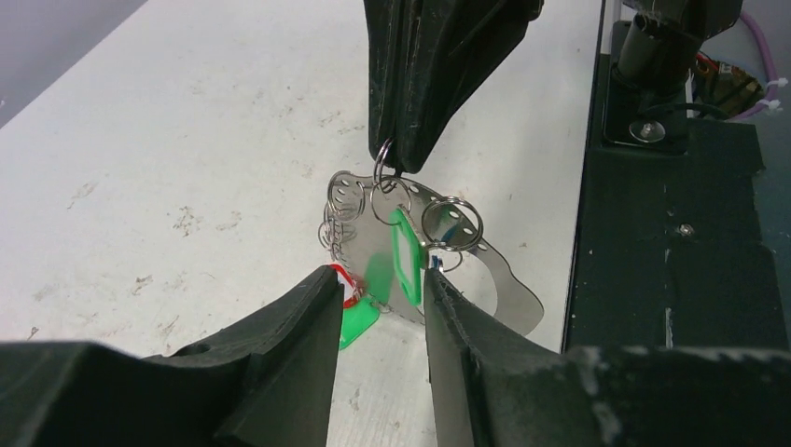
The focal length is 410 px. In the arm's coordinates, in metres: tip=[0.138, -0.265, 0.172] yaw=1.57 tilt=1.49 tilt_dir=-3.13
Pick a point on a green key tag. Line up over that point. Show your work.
Green key tag: at (410, 253)
Where the gripper would land: (413, 382)
Error right in the image ≈ 0.012 m
Error up in the image ≈ 0.009 m
Image right, in the arm's axes = (cos(yaw), sin(yaw)) = (cos(1.57), sin(1.57)) = (0.001, 1.000)
Image up, in the arm's axes = (-sin(yaw), cos(yaw)) = (-1.000, 0.001)
Move = error right × image right + error up × image up = 0.012 × (0.001, 1.000) + 0.009 × (-1.000, 0.001) = (-0.009, 0.012) m
Goal = tip + move = (0.138, -0.265) + (-0.009, 0.012) = (0.129, -0.253) m
Length of the move = √((-0.009)² + 0.012²) = 0.015 m
Lined up already (within 0.02 m)? 0.015 < 0.02, so yes
